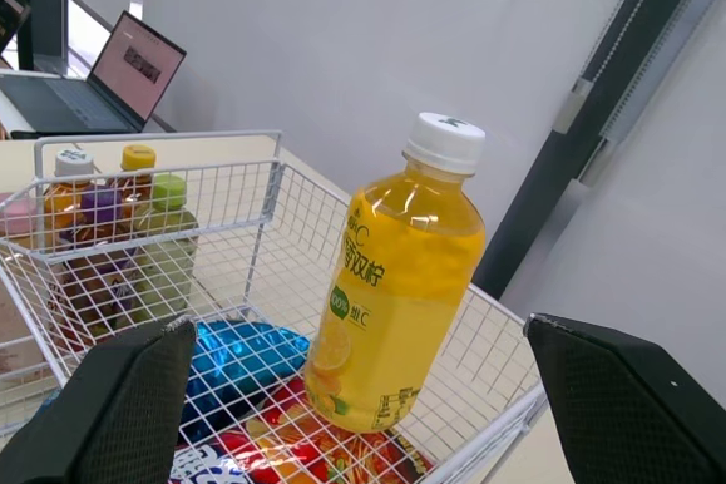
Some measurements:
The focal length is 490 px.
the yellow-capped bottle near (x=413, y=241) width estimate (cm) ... 6.1
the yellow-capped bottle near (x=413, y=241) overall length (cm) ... 16.8
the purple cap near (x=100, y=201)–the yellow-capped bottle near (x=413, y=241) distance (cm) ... 26.7
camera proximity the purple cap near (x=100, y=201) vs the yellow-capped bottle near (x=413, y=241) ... yellow-capped bottle
